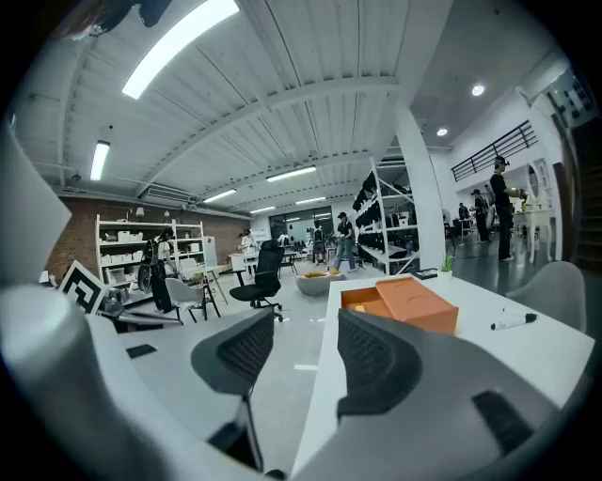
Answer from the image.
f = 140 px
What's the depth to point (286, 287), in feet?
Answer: The z-distance from the camera to point (286, 287) is 10.5 feet.
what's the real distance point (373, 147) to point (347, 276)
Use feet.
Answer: The distance separating point (373, 147) and point (347, 276) is roughly 9.9 feet.
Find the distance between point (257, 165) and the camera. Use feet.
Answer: Seen from the camera, point (257, 165) lies at a depth of 10.7 feet.
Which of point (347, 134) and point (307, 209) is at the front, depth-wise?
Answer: Looking at point (347, 134) and point (307, 209), the camera sits closer to point (347, 134).
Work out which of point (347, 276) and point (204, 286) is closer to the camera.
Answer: In the comparison between point (347, 276) and point (204, 286), the closer to the camera is point (204, 286).
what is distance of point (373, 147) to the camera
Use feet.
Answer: The depth of point (373, 147) is 9.2 feet.
